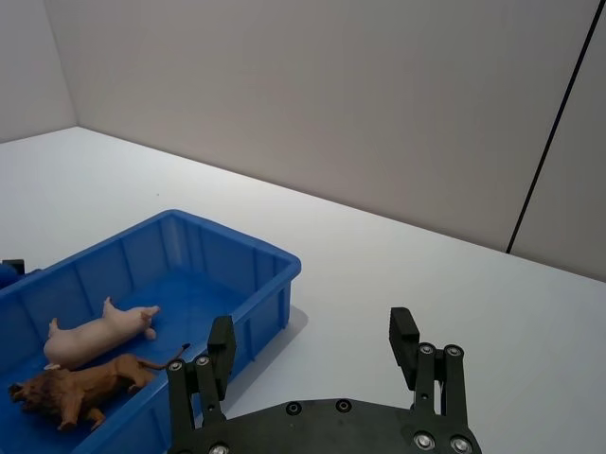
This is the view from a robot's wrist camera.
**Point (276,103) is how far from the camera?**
It's 22.8 inches away.

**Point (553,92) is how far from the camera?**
It's 15.3 inches away.

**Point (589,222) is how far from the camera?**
It's 16.5 inches away.

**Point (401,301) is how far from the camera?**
It's 15.7 inches away.

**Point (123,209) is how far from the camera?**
It's 21.9 inches away.

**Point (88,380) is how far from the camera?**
It's 10.7 inches away.

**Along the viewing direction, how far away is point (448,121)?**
I'd say 18.1 inches.

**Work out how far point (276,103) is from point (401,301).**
Roughly 14.1 inches in a straight line.

